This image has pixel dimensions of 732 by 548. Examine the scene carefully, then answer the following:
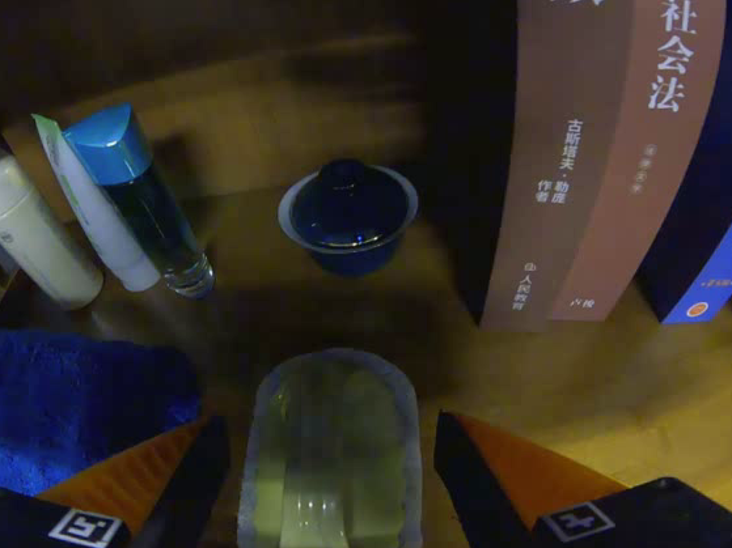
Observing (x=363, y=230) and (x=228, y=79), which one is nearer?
(x=363, y=230)

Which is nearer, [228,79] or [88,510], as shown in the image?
[88,510]

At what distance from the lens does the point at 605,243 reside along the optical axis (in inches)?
6.22

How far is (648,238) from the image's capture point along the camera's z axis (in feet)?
0.50

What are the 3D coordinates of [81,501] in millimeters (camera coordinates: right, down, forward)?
(-68, 67, 74)

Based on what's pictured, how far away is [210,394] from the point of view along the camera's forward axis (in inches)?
8.27

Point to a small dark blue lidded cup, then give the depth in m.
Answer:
(350, 216), 0.219 m

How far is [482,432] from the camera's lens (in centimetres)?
12.6

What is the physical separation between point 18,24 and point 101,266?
0.770 feet

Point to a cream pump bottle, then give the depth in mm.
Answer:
(12, 207), 188 mm

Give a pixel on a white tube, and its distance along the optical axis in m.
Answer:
(89,207), 0.206 m

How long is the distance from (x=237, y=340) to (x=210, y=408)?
48 mm

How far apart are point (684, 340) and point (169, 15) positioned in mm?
386

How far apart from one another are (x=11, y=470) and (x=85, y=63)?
296 mm

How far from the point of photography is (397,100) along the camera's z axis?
272 mm

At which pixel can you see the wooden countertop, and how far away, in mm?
[635,395], 180 mm

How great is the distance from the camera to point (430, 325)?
228 millimetres

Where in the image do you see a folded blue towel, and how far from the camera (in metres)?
[21, 404], 0.136 metres

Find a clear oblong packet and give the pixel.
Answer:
[330, 470]

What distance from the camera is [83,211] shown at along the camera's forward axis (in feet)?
0.68

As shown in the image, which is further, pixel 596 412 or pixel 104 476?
pixel 596 412

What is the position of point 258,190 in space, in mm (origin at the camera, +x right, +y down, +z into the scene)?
(-85, -77, 328)

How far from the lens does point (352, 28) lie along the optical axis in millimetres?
226
